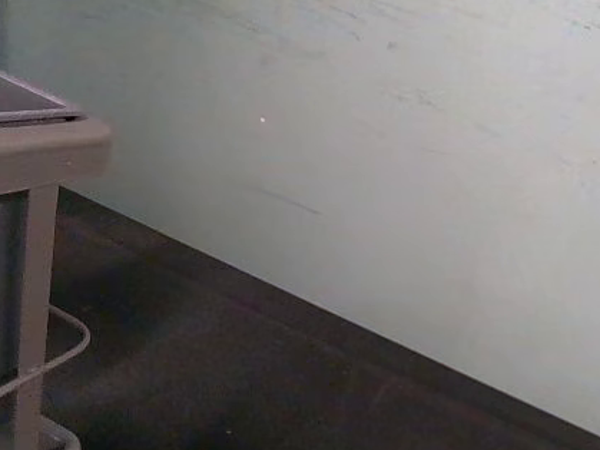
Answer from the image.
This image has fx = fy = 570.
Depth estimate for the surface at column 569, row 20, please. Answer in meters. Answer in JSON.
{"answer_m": 0.587}
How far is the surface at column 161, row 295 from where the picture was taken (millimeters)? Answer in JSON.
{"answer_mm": 405}
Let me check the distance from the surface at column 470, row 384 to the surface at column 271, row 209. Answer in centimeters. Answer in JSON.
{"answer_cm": 44.5}
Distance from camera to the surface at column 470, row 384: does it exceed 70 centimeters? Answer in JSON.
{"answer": false}
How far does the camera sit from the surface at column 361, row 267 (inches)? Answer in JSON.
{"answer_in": 29.9}
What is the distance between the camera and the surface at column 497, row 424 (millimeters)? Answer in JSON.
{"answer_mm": 366}
